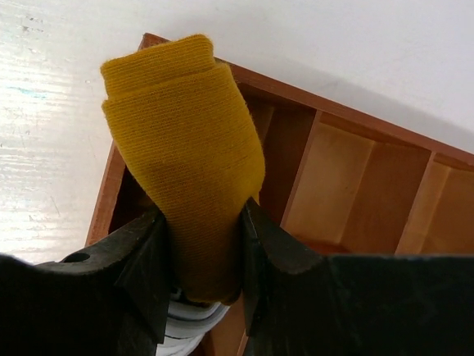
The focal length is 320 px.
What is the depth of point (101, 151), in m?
0.178
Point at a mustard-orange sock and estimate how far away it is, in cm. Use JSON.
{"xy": [183, 142], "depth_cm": 10.2}
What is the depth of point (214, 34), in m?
0.185
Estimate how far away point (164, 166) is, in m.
0.103
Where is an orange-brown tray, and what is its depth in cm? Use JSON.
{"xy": [277, 89], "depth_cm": 15.0}
